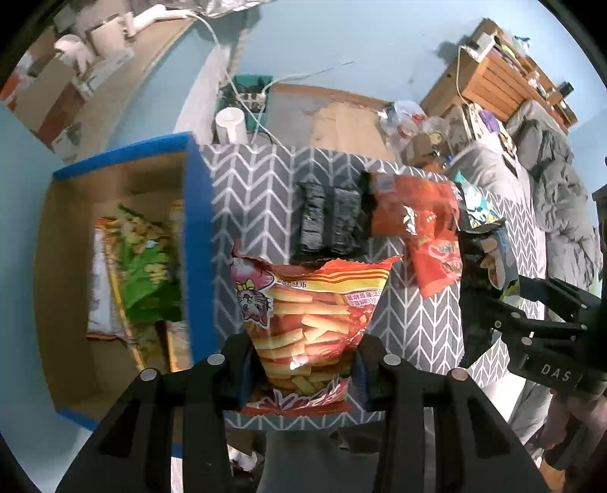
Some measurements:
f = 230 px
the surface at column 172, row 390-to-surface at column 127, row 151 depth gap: 11 cm
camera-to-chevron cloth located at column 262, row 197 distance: 29 cm
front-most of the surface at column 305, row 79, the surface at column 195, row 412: the surface at column 195, row 412
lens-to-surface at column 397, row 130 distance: 101 cm
